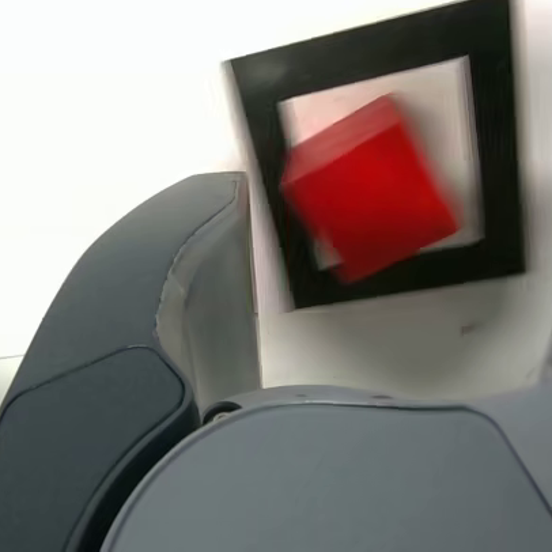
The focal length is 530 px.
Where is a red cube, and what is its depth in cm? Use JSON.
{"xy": [359, 185], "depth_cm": 16.7}
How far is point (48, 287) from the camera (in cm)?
24.0
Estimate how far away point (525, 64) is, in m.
0.177
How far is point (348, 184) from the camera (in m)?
0.167
